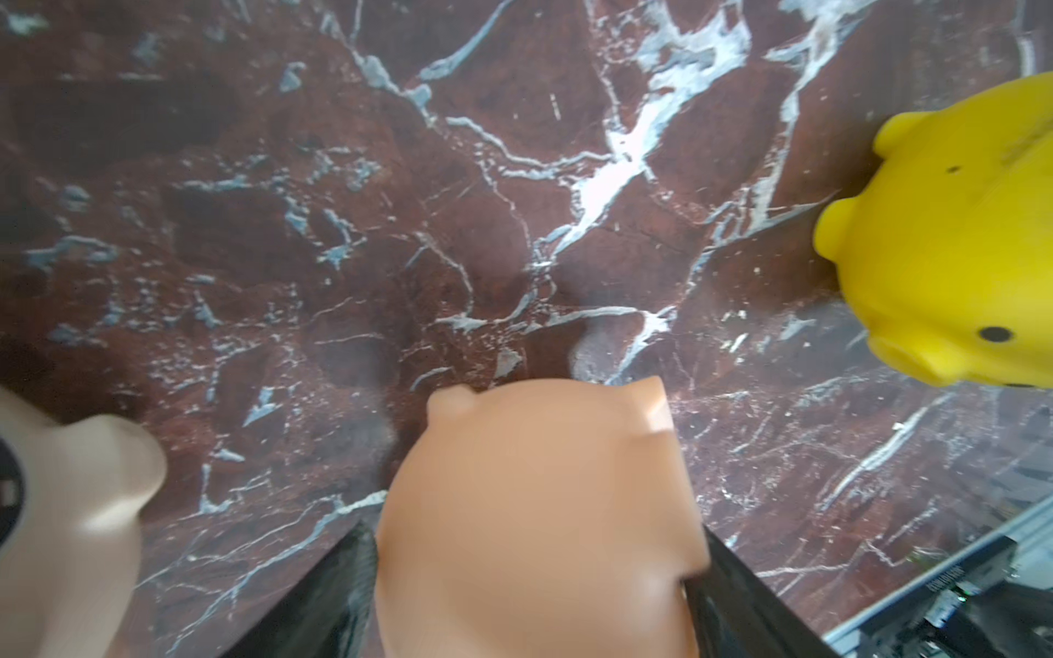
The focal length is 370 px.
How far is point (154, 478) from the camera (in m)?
0.110
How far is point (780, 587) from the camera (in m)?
0.283
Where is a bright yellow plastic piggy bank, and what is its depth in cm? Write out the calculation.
Location: (938, 245)
Endpoints: (933, 112), (933, 385)
Size in the image = 385 - 112 = 273 px
Actual size ~ 10.9 cm
Depth = focal length * actual size / size in the image = 370 * 10.9 / 273 = 14.8 cm
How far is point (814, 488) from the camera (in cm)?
25.6
